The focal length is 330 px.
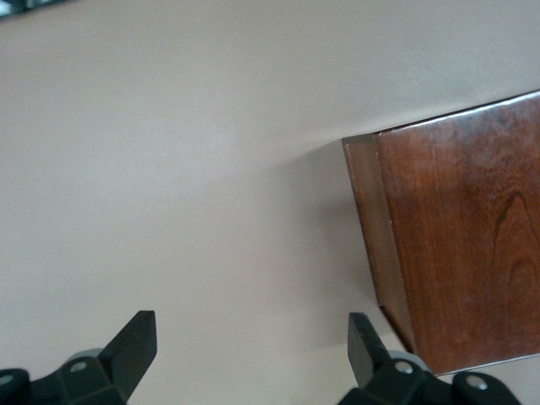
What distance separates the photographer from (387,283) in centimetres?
51.8

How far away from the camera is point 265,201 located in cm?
62.6

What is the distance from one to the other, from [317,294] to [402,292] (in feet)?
0.79

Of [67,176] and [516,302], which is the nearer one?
[516,302]

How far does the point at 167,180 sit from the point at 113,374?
542 millimetres

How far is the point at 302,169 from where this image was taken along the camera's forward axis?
2.015 ft

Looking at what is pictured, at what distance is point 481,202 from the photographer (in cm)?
40.6

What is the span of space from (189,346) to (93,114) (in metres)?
0.50

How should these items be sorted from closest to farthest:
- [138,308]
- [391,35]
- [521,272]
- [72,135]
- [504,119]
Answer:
[504,119], [521,272], [391,35], [72,135], [138,308]

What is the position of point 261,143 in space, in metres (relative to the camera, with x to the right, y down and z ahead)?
(-0.021, -0.116, 0.608)

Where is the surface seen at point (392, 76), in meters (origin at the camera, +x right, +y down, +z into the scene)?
(0.215, -0.233, 0.582)

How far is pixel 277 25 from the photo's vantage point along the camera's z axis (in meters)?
0.57

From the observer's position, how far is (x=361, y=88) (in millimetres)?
587

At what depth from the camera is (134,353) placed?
0.418ft

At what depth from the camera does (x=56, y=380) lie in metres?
0.10

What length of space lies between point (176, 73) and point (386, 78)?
0.38 m

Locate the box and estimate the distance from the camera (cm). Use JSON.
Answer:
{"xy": [464, 244], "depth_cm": 41.5}
